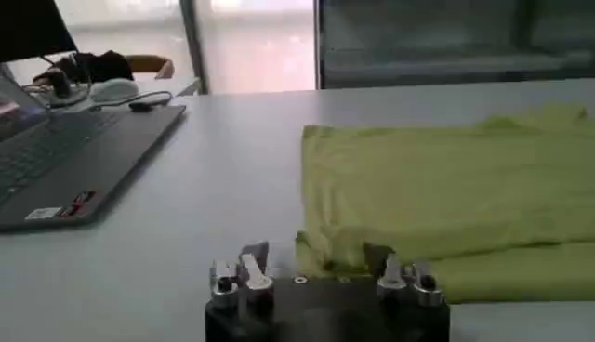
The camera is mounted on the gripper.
Prompt: Could you figure out which of the spot at column 475, row 244 and the spot at column 437, row 102 is farther away? Answer in JSON.
Response: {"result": "spot at column 437, row 102"}

Prompt: What's the distance to the spot at column 449, row 48 from the camera position, in millimetres? Answer in JSON.
Response: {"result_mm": 1386}

Prompt: What is the depth value of the spot at column 70, row 20, in millimetres? Answer in JSON.
Response: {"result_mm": 1725}

Prompt: Compare the spot at column 322, row 121 with the spot at column 478, row 272: which one is closer to the camera? Answer in JSON.
Response: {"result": "spot at column 478, row 272"}

Prompt: what is distance between the spot at column 475, row 244 and the spot at column 24, row 158
Answer in millimetres. Answer in JSON.
Response: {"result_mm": 542}

Prompt: What distance separates the spot at column 24, row 158 from the camera, in millimetres? Answer in JSON.
Response: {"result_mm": 411}

